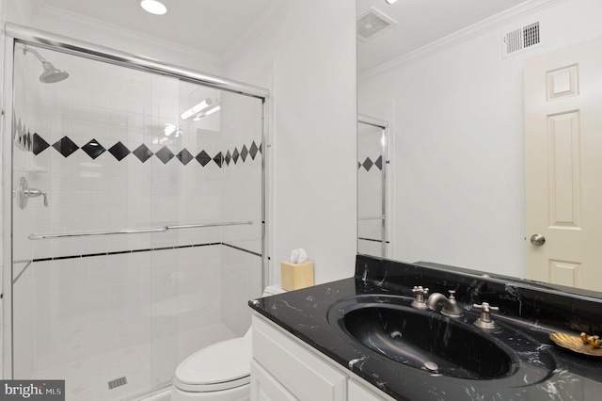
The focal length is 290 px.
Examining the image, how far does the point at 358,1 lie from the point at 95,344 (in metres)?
2.70

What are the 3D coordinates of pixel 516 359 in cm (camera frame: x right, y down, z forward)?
(48, 35, 65)

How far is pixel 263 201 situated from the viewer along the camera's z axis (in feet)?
6.84

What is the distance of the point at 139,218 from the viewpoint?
209 cm

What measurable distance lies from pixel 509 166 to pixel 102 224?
239cm

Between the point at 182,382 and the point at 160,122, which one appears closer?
the point at 182,382

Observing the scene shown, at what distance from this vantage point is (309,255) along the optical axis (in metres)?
1.69

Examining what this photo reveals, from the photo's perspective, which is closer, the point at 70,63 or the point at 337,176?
the point at 337,176

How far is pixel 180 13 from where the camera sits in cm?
205

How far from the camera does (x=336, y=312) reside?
94 centimetres

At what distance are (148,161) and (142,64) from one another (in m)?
0.72

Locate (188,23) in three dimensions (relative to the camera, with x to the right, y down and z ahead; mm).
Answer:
(-835, -1316, 2172)

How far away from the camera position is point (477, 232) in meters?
0.98

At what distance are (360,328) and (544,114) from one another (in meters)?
0.84

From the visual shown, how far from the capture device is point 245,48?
2.38 meters

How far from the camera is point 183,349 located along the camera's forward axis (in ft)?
6.77

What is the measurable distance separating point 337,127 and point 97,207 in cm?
178

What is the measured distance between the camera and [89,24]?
2.14m

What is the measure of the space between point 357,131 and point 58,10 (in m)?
2.24

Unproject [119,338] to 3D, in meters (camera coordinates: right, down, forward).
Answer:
(-1.32, 1.00, 2.13)

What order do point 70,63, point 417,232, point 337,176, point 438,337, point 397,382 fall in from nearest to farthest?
point 397,382
point 438,337
point 417,232
point 337,176
point 70,63

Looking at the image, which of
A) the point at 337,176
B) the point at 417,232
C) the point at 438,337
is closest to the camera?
the point at 438,337

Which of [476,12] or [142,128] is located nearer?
[476,12]
